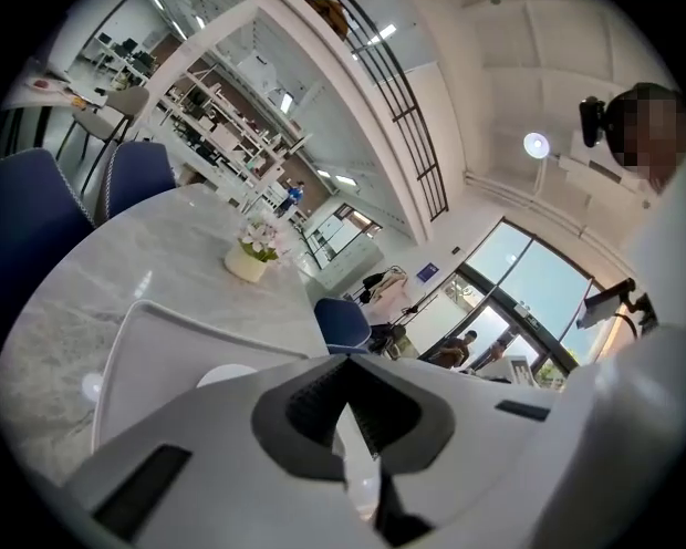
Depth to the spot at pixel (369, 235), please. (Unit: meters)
5.331 meters
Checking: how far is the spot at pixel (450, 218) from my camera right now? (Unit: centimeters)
382.4 centimeters
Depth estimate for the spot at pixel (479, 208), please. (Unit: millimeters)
3459 millimeters
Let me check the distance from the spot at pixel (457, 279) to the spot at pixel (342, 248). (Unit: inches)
138.0 inches
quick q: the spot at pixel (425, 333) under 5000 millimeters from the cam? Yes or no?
Yes
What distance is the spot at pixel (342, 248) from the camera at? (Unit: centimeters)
548.8 centimeters
